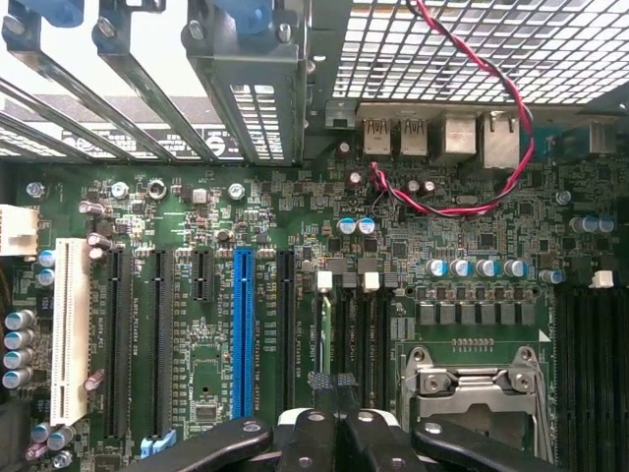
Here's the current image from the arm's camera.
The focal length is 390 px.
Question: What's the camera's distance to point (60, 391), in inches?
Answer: The depth is 7.0 inches.

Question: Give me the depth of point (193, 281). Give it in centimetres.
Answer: Looks like 18.8 centimetres.

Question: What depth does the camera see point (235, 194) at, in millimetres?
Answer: Roughly 197 millimetres from the viewpoint.

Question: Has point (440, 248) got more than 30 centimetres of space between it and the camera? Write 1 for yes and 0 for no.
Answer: 0

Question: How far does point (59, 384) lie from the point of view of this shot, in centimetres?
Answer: Maybe 17.7 centimetres.

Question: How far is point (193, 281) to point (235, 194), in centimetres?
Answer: Looks like 4.8 centimetres.

